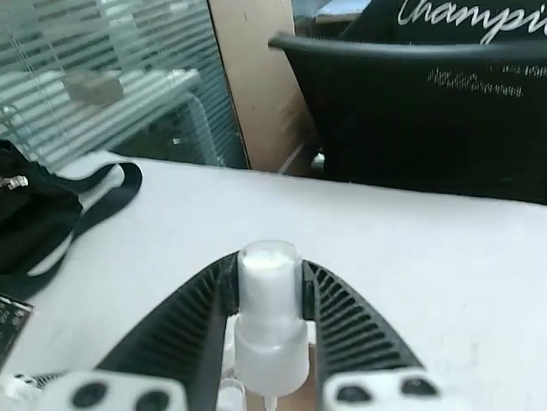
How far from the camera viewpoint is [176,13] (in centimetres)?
113.5

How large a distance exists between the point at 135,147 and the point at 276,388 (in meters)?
1.019

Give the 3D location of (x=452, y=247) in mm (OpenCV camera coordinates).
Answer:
(200, 47, 433)

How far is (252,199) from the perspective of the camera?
574 millimetres

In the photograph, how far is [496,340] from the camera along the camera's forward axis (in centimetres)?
34.1

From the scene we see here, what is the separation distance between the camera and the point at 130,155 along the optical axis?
3.439 ft

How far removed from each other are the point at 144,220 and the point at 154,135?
0.601m

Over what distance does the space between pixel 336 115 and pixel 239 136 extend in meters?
0.681

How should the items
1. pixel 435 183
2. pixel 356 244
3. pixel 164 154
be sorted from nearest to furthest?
pixel 356 244 < pixel 435 183 < pixel 164 154

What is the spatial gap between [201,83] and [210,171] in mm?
676

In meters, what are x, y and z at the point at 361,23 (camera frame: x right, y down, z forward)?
(0.174, -0.360, 0.773)

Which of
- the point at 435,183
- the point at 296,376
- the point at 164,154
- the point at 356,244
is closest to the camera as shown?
the point at 296,376

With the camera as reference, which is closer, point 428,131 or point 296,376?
point 296,376

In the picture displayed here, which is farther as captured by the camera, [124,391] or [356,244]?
[356,244]

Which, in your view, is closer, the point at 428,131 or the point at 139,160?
the point at 428,131

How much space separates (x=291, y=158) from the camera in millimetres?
1525

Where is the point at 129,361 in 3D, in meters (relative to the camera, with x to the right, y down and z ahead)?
(-0.031, 0.033, 0.085)

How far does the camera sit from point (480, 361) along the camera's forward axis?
328 mm

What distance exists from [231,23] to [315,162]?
522 mm

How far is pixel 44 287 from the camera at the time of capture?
1.642 feet

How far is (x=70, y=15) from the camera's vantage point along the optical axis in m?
0.888

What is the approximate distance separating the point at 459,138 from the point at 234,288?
20.55 inches

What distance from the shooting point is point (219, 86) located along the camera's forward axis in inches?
51.44
